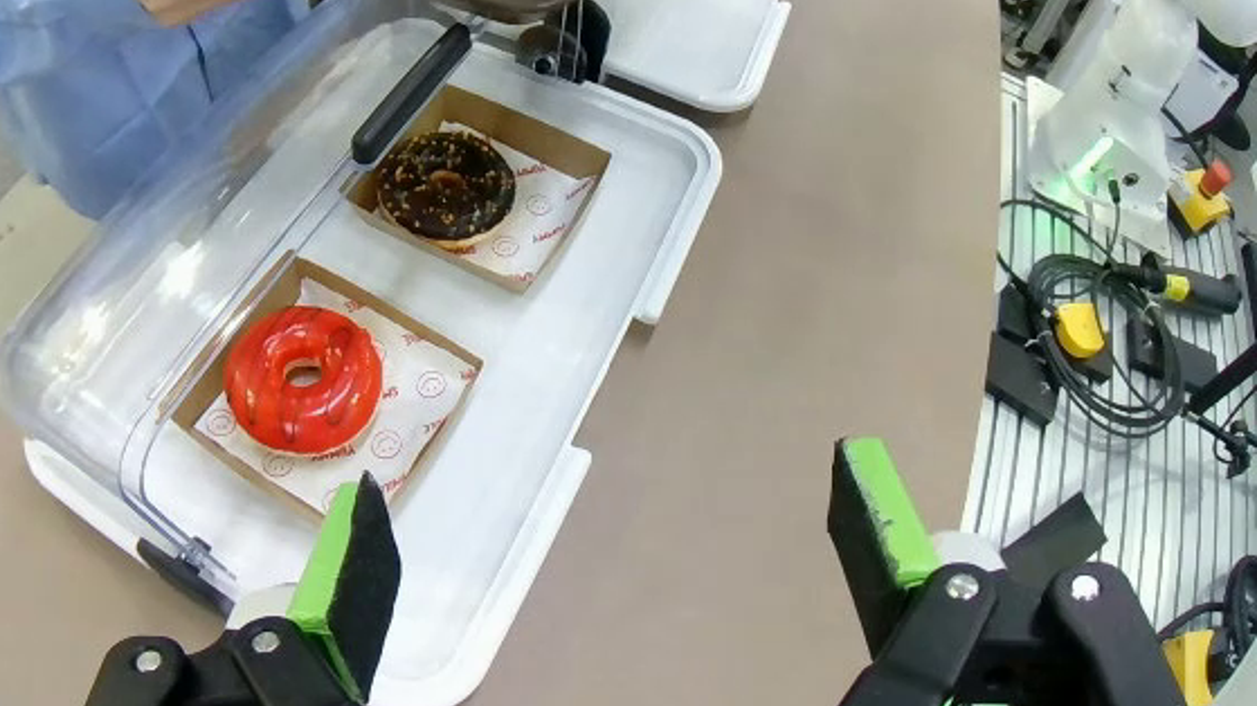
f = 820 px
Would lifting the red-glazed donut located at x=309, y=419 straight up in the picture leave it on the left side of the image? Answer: yes
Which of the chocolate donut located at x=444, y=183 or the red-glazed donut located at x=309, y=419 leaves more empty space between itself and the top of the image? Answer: the red-glazed donut
